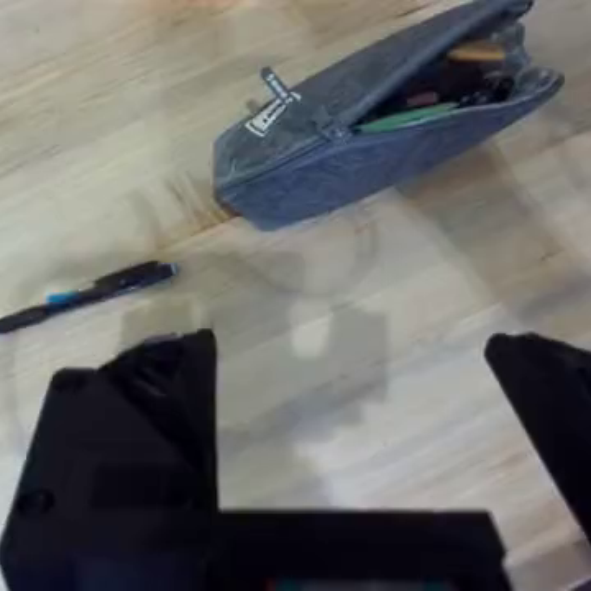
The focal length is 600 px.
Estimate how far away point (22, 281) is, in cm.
42.3
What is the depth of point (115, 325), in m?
0.428
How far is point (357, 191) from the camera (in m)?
0.394
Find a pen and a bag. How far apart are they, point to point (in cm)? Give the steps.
Pen: at (148, 273), depth: about 42.1 cm
Bag: at (444, 82), depth: about 41.4 cm
Gap in the image plane: about 24.4 cm
Depth gap = 42.1 - 41.4 = 0.7 cm
Total distance = sqrt(gap in the image plane^2 + depth gap^2) = sqrt(24.4^2 + 0.7^2) = 24.4 cm
